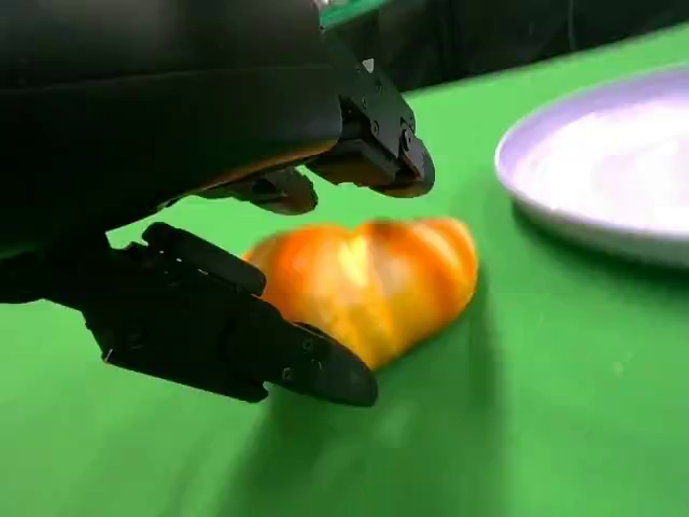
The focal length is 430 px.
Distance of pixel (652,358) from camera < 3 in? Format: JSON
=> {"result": false}
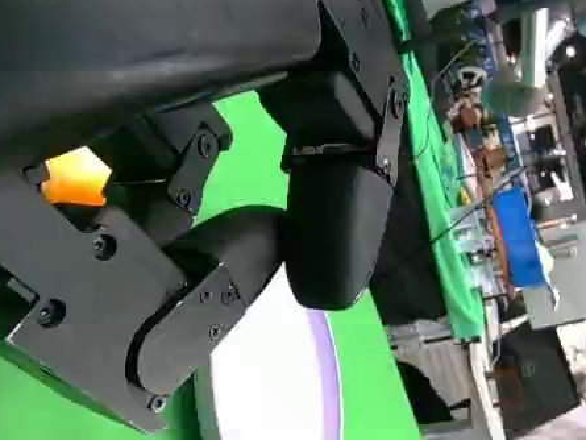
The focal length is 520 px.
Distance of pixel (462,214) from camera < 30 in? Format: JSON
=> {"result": false}
